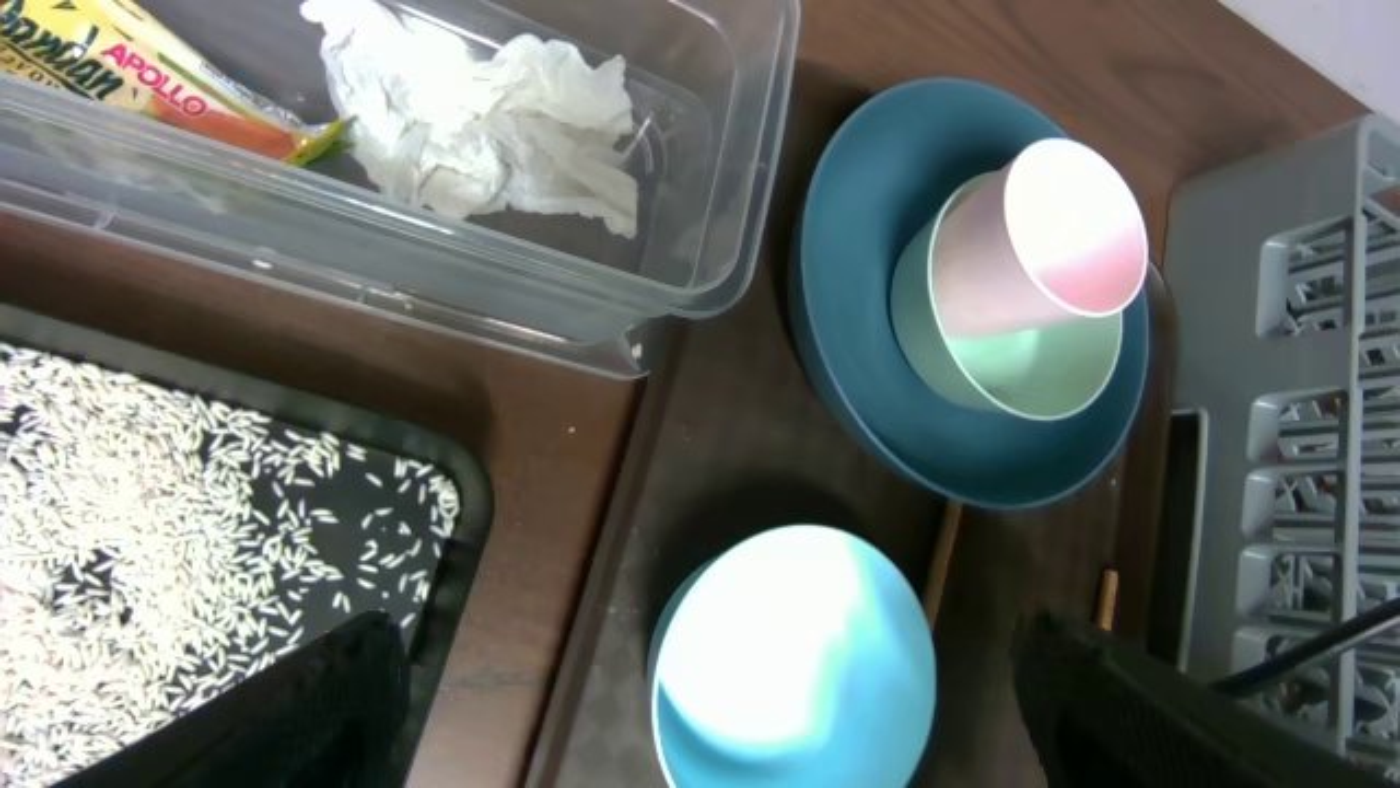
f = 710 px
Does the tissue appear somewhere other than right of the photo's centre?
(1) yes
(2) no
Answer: (1) yes
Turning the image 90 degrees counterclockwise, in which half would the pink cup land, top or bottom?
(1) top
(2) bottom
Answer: (1) top
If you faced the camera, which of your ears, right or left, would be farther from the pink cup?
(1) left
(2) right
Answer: (2) right
